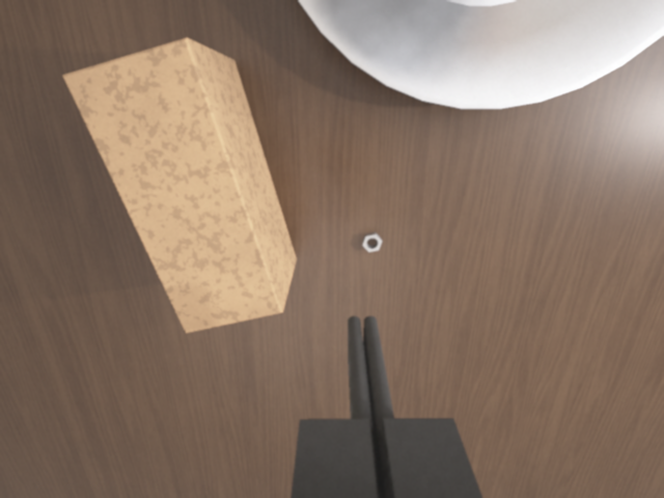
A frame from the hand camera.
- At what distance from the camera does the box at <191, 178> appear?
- 13.1 cm
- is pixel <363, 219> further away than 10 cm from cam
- yes
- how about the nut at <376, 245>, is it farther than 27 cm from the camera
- no
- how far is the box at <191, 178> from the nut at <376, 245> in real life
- 10.8 cm
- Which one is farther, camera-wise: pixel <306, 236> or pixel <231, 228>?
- pixel <306, 236>
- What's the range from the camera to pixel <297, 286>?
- 21.5 cm
